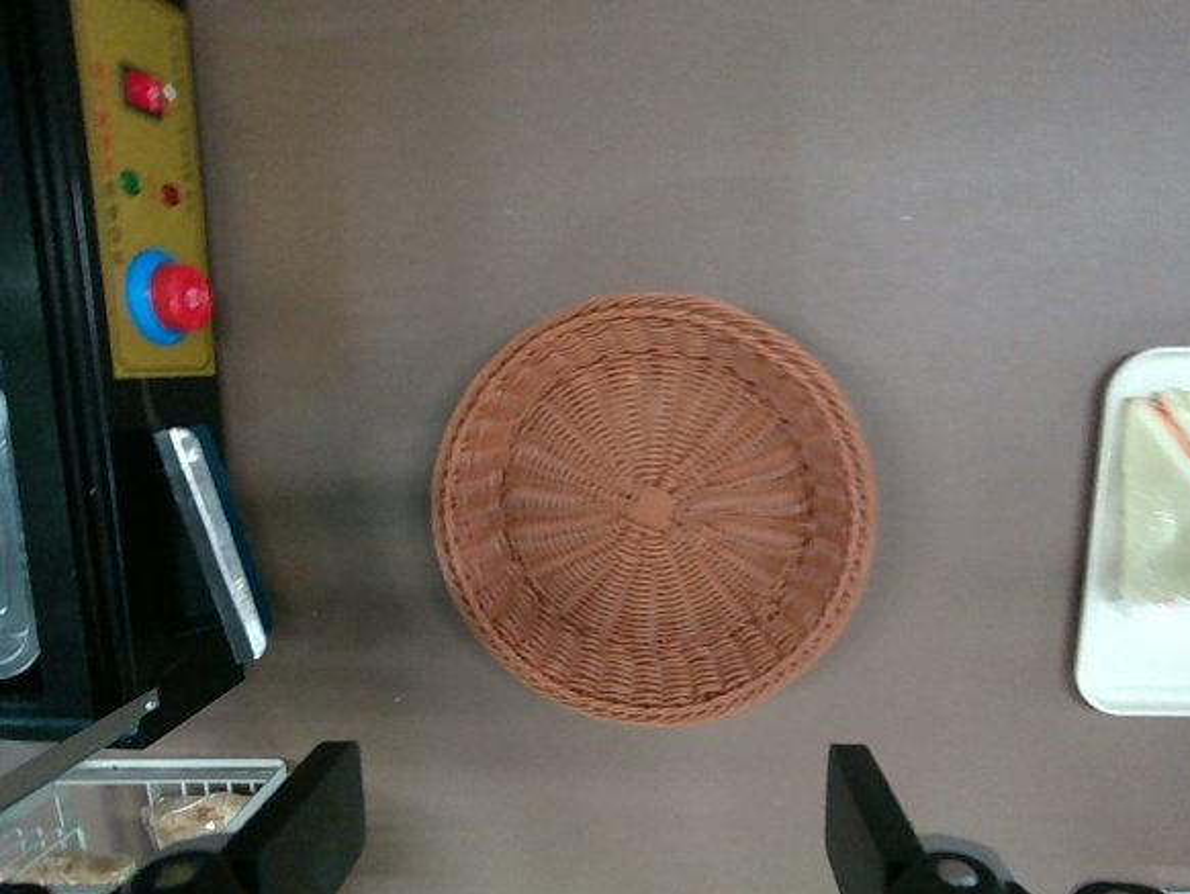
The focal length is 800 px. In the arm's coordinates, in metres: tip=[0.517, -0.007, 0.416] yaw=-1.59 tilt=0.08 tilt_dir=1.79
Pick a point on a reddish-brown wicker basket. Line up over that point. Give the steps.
Reddish-brown wicker basket: pixel (657, 532)
Going straight down, the gripper lands at: (682, 471)
Offset right in the image ≈ -0.018 m
Offset up in the image ≈ -0.044 m
Image right, in the arm's axes = (cos(yaw), sin(yaw)) = (cos(-1.59), sin(-1.59)) = (-0.019, -1.000)
Image up, in the arm's axes = (-sin(yaw), cos(yaw)) = (1.000, -0.019)
Move = offset right · image right + offset up · image up = -0.018 · (-0.019, -1.000) + (-0.044) · (1.000, -0.019) = (-0.044, 0.019) m
Goal = tip + move = (0.517, -0.007) + (-0.044, 0.019) = (0.473, 0.012) m
Length of the move = √((-0.044)² + 0.019²) = 0.048 m
Lined up before the move (within 0.02 m)? 0.048 ≥ 0.02, so no
